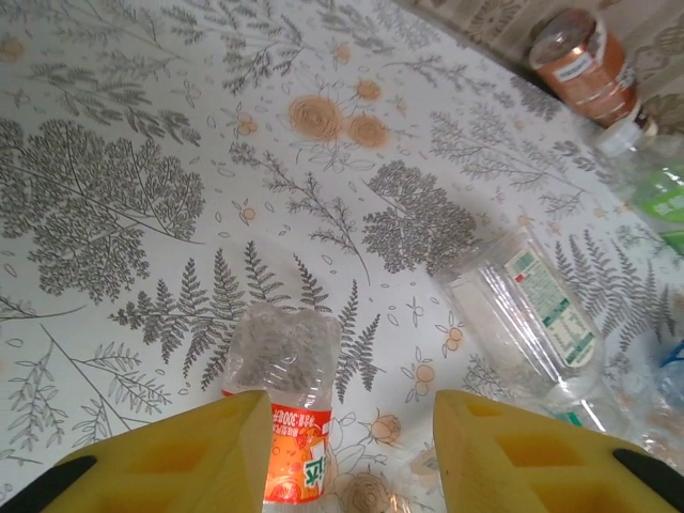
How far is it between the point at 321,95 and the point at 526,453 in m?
0.30

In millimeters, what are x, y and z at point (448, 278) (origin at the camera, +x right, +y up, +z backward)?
(75, -15, -303)

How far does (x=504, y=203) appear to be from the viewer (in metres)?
0.34

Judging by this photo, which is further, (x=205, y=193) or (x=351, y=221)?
(x=351, y=221)

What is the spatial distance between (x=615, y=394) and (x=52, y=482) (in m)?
0.37

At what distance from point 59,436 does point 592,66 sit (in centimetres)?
44.9

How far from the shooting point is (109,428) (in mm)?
213

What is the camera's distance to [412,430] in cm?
26.2

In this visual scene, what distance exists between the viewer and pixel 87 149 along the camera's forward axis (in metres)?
0.25

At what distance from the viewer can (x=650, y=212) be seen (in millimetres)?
371

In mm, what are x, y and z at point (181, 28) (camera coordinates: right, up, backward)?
(-118, 164, -296)

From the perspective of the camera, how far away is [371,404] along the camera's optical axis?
259mm

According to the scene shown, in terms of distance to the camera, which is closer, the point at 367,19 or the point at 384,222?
the point at 384,222

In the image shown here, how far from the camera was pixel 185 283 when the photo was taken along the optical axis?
0.806 ft

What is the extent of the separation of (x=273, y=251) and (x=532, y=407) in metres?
0.21

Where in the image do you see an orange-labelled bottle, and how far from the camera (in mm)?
[283,358], 211 mm

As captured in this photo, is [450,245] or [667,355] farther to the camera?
[667,355]

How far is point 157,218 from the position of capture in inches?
9.92
